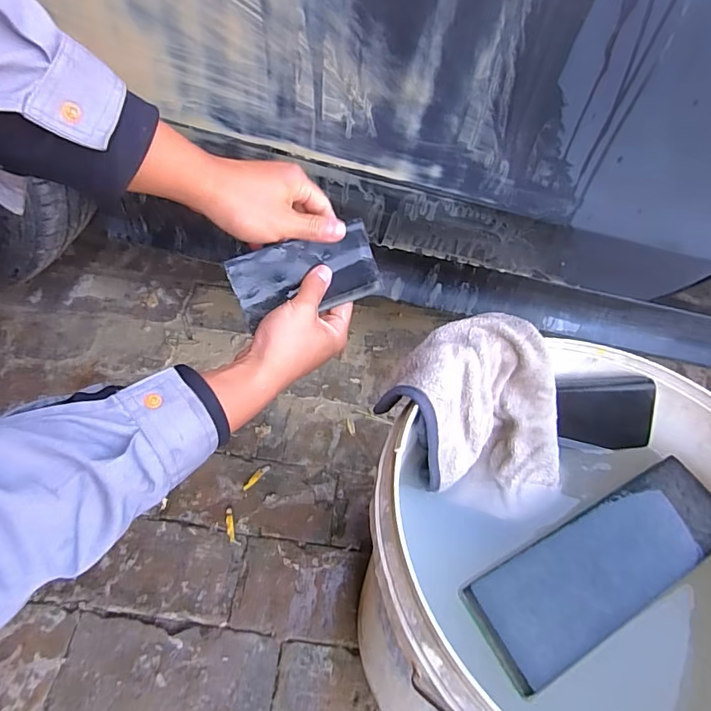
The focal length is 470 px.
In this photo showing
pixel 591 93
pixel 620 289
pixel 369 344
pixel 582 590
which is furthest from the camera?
pixel 369 344

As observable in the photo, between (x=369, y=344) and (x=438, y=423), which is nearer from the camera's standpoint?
(x=438, y=423)

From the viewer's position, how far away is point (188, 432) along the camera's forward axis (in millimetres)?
351

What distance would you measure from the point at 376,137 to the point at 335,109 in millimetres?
47

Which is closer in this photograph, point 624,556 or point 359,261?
point 624,556

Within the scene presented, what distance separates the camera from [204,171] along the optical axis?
14.40 inches

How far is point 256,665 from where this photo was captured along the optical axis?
0.538 meters

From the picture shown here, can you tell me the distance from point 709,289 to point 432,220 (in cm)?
44.1

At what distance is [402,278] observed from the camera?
2.126 feet

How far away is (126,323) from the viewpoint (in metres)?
0.809

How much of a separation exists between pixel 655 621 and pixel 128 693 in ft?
1.698

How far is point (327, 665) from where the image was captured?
0.547 metres

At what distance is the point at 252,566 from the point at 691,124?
2.178 feet

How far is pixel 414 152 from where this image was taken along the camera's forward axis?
465 mm

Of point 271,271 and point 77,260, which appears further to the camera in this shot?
point 77,260

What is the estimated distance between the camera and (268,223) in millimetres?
404

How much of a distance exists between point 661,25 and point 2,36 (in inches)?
17.76

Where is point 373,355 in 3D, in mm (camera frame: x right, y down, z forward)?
(30, -2, 841)

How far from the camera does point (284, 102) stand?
0.445 meters

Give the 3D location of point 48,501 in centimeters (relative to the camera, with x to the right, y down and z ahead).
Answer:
(-18.7, 8.8, 28.3)

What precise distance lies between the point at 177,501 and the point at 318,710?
0.303 metres

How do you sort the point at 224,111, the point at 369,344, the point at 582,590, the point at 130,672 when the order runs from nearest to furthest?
1. the point at 582,590
2. the point at 224,111
3. the point at 130,672
4. the point at 369,344

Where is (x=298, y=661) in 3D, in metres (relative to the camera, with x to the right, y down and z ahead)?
(-0.066, 0.344, 0.547)
